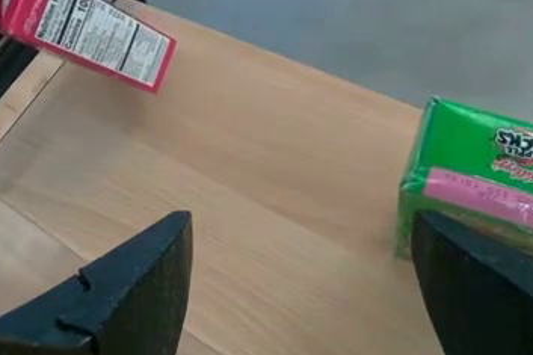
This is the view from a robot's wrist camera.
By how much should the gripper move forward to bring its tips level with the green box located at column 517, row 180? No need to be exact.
about 6 cm

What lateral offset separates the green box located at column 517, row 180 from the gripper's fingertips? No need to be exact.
right 8 cm

